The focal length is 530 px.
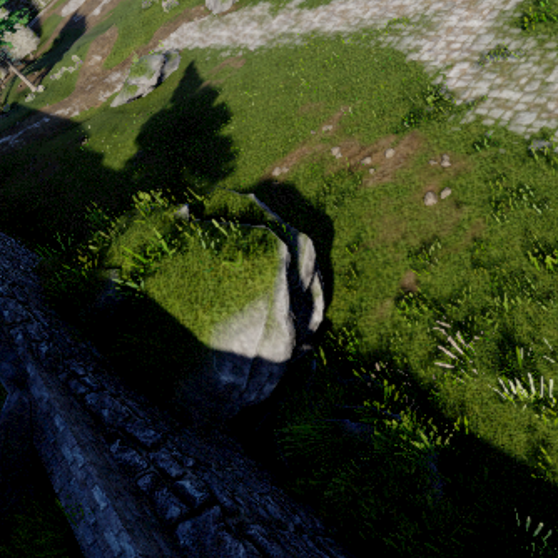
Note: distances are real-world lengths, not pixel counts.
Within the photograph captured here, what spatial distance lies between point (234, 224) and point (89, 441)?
194 inches

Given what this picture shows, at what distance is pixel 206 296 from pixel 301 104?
1128cm

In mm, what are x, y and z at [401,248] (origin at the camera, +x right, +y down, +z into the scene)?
(2727, -721, 12406)

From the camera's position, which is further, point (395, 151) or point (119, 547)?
point (395, 151)

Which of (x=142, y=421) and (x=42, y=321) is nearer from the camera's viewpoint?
(x=142, y=421)

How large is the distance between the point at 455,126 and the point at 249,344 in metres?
8.64

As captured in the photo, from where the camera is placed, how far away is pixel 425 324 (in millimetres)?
10950

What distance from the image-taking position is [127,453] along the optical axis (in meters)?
7.21

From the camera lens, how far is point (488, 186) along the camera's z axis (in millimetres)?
12256

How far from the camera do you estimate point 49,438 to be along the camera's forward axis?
22.2 ft

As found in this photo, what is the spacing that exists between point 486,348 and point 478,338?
59cm

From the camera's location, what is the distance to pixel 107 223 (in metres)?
11.9

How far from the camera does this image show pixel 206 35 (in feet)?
89.0

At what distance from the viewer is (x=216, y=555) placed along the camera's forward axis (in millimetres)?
5990

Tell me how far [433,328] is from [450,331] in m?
0.93

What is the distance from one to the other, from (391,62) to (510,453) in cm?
1267

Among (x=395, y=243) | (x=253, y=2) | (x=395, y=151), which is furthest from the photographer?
(x=253, y=2)

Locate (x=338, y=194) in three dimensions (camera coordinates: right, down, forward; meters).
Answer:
(1.54, -2.30, 14.59)

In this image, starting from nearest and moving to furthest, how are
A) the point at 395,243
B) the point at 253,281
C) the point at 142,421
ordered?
the point at 142,421 → the point at 253,281 → the point at 395,243

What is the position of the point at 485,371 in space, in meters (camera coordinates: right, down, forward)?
(3.57, 1.61, 9.80)

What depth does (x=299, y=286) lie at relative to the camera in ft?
34.4

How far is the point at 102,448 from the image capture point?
7078 millimetres

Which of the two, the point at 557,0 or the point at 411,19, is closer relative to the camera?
the point at 557,0
